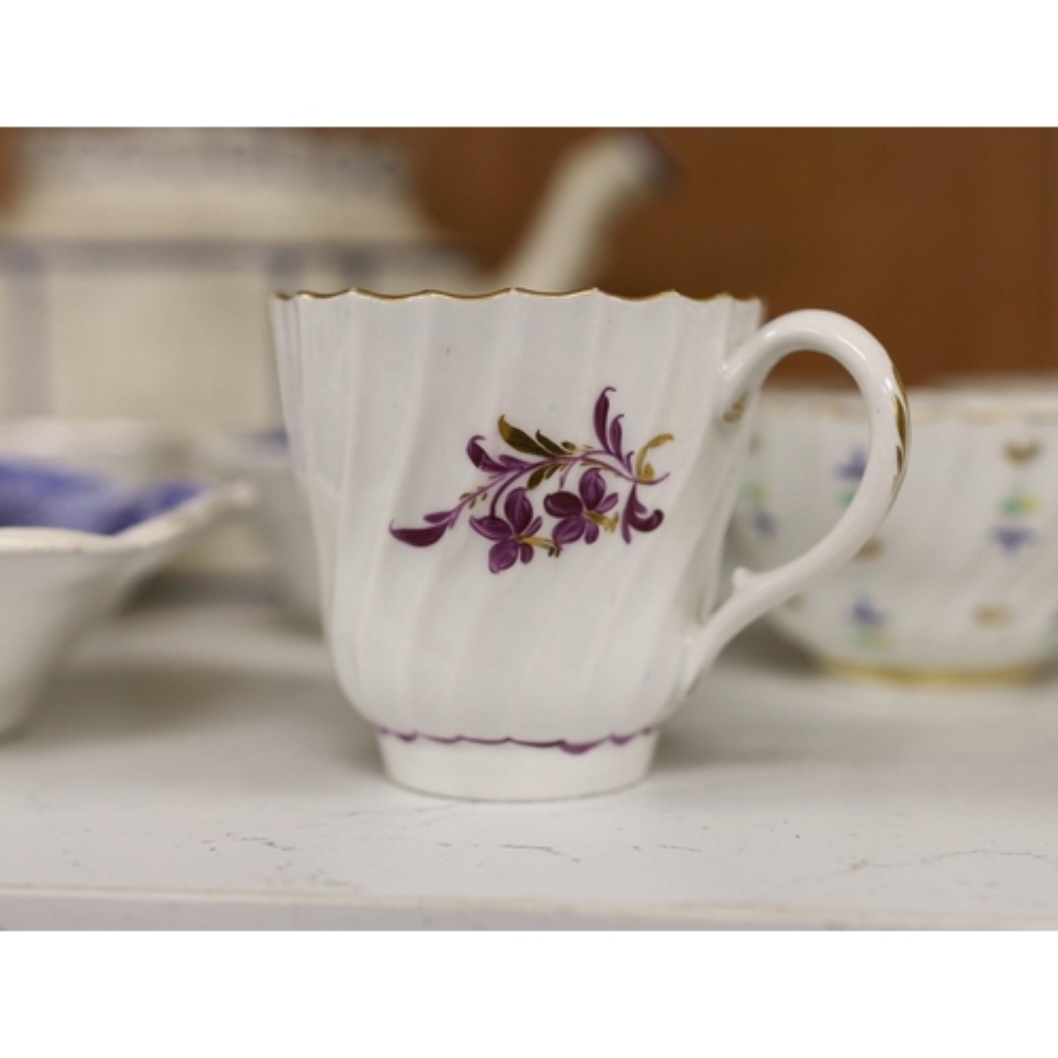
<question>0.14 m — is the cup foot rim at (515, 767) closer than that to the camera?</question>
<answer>no</answer>
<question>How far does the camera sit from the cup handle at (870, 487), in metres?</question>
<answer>0.256 m</answer>
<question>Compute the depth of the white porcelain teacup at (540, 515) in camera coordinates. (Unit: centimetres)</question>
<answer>25.7 cm</answer>
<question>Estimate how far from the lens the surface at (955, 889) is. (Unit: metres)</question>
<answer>0.240 m</answer>
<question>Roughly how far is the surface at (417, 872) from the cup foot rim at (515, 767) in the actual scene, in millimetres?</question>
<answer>29 mm</answer>
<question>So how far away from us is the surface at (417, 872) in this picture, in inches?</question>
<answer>9.7 in</answer>
